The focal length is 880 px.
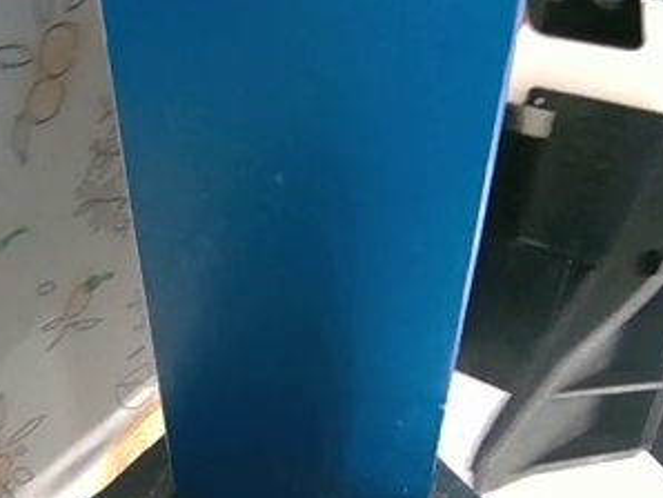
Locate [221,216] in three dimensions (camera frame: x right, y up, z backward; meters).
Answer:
(-0.010, 0.003, -0.083)

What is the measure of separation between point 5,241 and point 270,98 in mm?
86

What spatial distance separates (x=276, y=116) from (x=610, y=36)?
9.24 inches

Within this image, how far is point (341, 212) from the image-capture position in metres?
0.080

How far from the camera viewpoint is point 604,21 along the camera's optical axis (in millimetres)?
281

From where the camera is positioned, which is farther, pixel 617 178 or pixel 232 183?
pixel 617 178

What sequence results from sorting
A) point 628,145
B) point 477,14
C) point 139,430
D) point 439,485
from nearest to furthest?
point 477,14, point 439,485, point 139,430, point 628,145

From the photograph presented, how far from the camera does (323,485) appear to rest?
0.102m

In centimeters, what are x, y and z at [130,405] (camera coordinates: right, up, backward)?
(-5.4, -4.2, -22.9)

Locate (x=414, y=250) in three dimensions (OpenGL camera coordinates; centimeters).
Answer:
(0.8, 0.0, -8.2)

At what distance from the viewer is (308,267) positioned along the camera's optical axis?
3.34 inches

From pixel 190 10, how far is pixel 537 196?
0.227m

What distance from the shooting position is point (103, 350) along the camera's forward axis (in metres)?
0.199

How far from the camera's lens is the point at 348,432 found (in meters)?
0.097

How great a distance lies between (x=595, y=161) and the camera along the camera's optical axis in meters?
0.275

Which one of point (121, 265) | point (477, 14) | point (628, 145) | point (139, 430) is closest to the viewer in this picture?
point (477, 14)

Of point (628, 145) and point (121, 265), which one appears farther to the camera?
point (628, 145)

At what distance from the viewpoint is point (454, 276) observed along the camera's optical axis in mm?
83

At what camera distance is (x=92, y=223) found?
169 mm

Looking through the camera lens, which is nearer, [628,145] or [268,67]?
[268,67]

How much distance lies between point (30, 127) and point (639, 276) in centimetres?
17.2

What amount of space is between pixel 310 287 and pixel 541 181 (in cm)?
21.1

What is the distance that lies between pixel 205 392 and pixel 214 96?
0.037 meters
